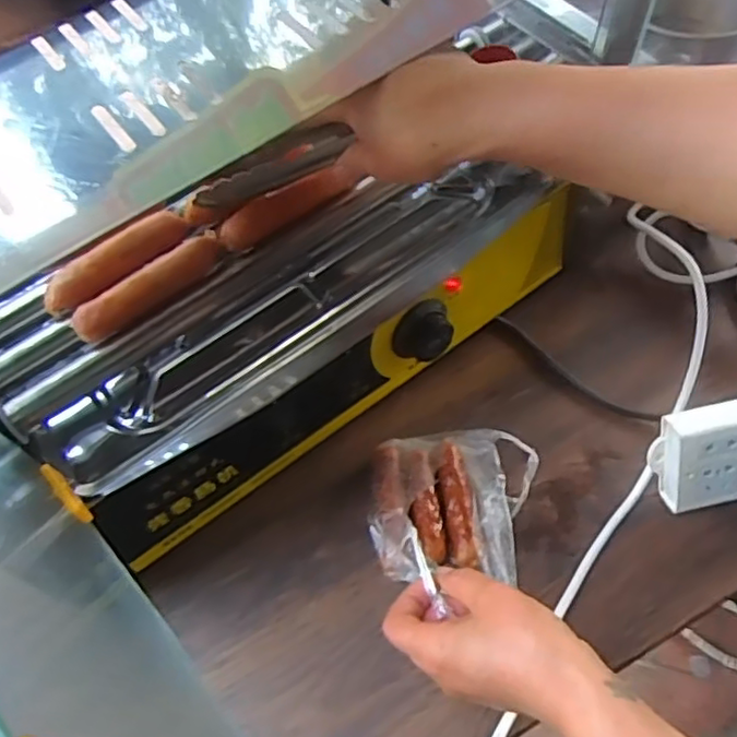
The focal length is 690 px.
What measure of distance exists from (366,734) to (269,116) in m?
0.46

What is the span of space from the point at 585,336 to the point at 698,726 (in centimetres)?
83.5

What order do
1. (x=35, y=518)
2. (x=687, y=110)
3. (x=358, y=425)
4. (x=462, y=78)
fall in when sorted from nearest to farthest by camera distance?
(x=687, y=110) → (x=462, y=78) → (x=35, y=518) → (x=358, y=425)

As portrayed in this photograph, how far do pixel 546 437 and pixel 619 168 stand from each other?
30.1cm

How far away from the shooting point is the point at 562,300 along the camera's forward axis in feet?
2.16

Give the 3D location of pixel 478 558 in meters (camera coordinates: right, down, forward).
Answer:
(0.084, 0.146, 0.526)

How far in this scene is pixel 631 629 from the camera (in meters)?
0.53

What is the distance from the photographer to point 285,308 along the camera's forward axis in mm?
544

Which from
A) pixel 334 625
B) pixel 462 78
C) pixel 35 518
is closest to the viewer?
pixel 462 78

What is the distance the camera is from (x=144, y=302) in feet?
1.50

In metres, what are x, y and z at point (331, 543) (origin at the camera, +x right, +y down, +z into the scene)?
(-0.030, 0.143, 0.560)

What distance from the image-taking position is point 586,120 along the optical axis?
0.34 m

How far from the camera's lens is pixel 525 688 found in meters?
0.37

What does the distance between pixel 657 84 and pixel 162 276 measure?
1.014 feet

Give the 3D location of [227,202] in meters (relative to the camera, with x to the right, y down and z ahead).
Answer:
(-0.096, -0.113, 0.473)

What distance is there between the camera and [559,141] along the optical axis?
34.5 centimetres

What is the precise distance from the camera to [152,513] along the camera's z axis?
51.2 centimetres

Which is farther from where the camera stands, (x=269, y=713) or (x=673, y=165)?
(x=269, y=713)

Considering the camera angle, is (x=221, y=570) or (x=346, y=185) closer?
(x=346, y=185)

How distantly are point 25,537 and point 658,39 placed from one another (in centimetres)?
66.8

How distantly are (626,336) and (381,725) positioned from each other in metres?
0.40

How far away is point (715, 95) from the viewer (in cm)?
33.0

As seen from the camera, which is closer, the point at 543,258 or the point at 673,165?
the point at 673,165
